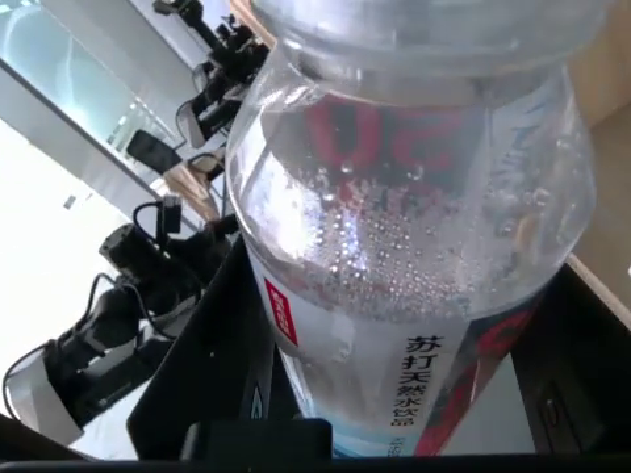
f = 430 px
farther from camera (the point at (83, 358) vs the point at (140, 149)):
point at (140, 149)
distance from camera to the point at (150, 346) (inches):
22.2
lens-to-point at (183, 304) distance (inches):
22.0
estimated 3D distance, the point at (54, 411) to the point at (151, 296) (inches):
7.2
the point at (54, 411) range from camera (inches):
21.3
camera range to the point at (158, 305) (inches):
21.7
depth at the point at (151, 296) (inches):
21.5
